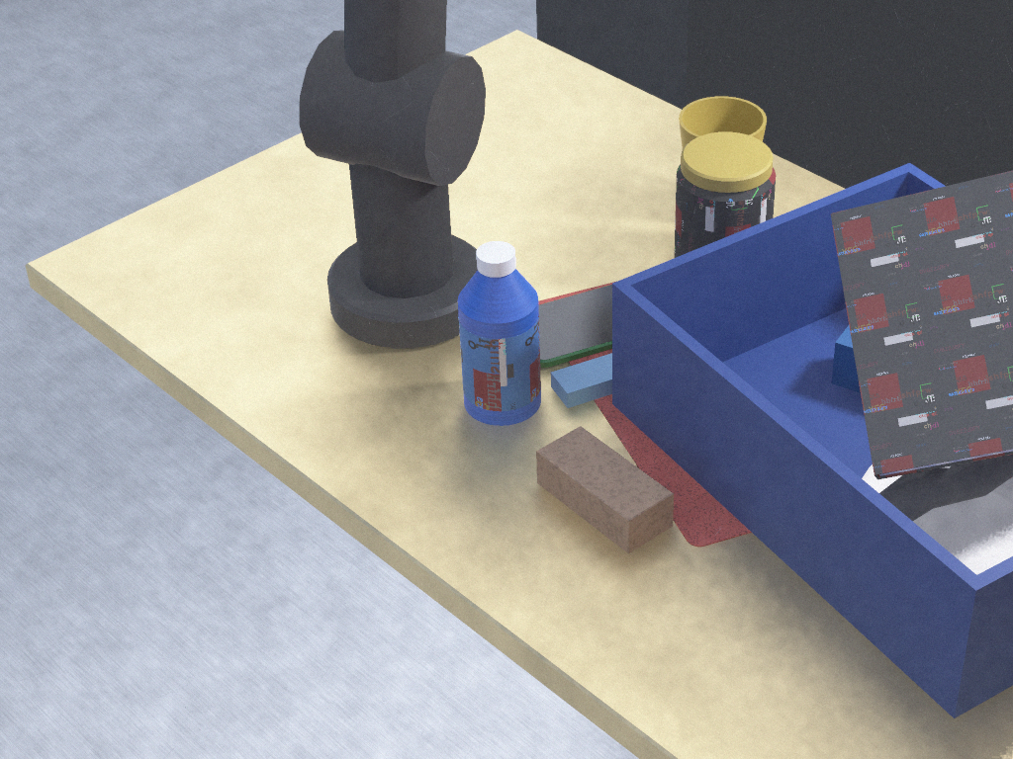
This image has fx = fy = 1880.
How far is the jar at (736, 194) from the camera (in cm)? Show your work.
Real size ~ 8.2 cm
Endpoints: (676, 194), (774, 194)
Apparent size = 774 - 676 = 98 px
Depth = focal length * real size / apparent size = 1880 * 8.2 / 98 = 157.3 cm
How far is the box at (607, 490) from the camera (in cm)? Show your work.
Real size ~ 11.1 cm
Endpoints: (548, 444), (662, 532)
Apparent size = sqrt((662 - 548)**2 + (532 - 444)**2) = 144 px
Depth = focal length * real size / apparent size = 1880 * 11.1 / 144 = 144.9 cm
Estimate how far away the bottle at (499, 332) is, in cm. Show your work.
Real size ~ 6.1 cm
Endpoints: (460, 334), (538, 332)
Apparent size = sqrt((538 - 460)**2 + (334 - 332)**2) = 78 px
Depth = focal length * real size / apparent size = 1880 * 6.1 / 78 = 147.0 cm
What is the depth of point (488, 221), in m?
1.736
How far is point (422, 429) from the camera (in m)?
1.507
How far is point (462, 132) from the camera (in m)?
1.513
